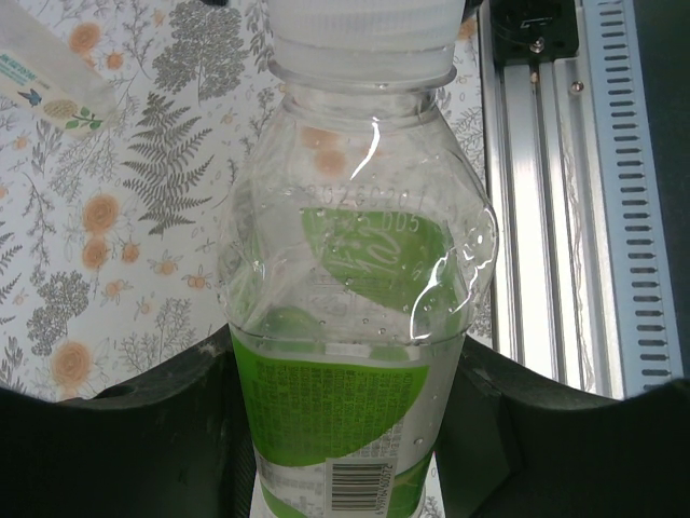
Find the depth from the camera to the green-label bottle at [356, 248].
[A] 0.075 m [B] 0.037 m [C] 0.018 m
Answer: A
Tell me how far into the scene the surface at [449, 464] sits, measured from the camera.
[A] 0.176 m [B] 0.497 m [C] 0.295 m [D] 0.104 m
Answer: D
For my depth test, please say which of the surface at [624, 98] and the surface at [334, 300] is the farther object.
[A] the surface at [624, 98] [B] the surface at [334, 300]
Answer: A
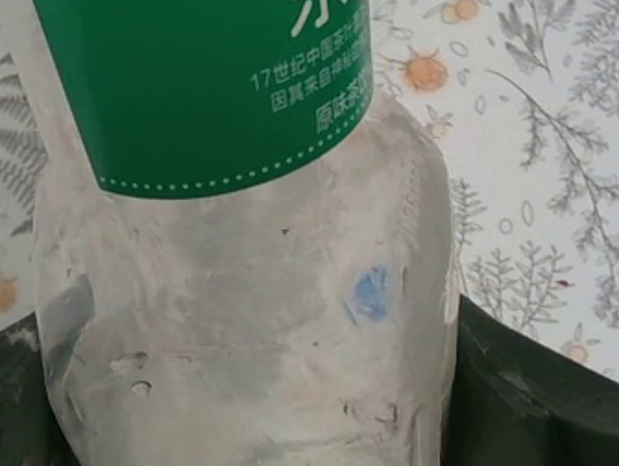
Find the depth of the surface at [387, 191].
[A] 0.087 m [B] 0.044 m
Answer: A
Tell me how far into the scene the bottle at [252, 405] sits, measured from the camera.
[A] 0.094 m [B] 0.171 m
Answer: A
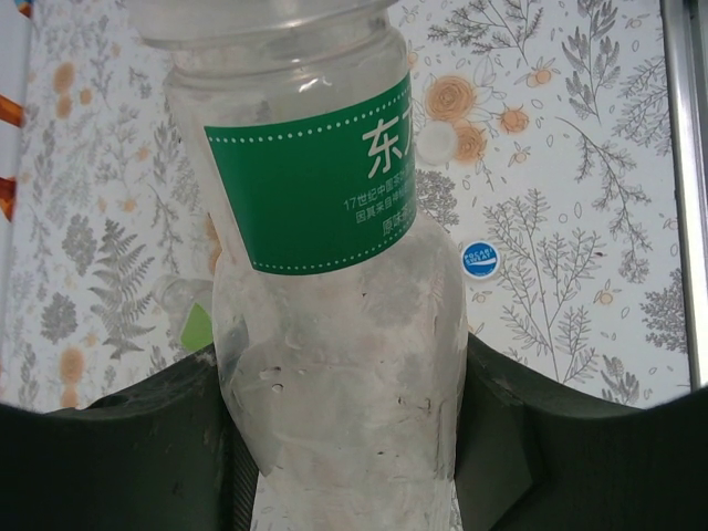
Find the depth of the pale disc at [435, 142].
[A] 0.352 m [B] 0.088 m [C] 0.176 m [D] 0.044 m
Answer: A
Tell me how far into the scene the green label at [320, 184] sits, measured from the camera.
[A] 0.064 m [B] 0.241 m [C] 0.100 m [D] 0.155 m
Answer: A
